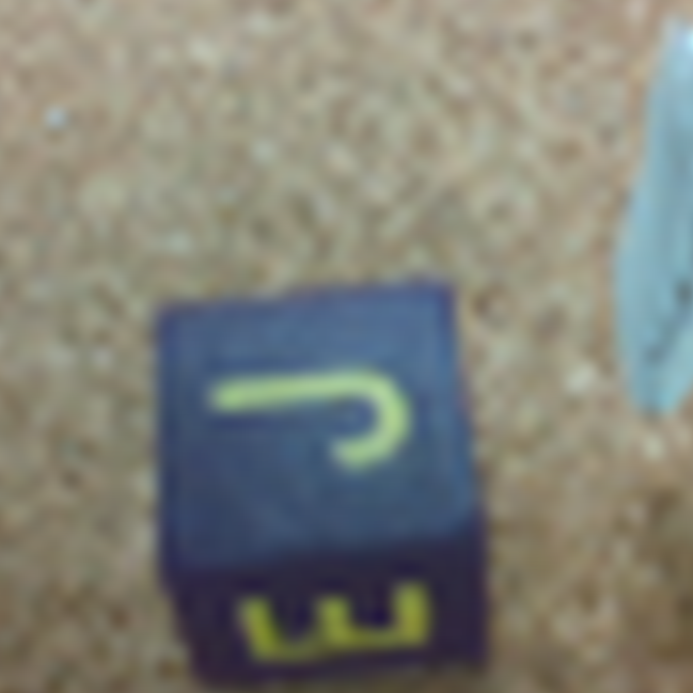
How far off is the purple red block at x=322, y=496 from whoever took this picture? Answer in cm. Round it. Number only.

18

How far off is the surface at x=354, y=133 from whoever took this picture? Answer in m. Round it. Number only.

0.26

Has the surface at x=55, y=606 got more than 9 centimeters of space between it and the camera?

yes

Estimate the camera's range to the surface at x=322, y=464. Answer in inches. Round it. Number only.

7

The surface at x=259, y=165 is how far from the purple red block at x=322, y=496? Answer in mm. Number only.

83

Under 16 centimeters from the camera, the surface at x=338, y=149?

no

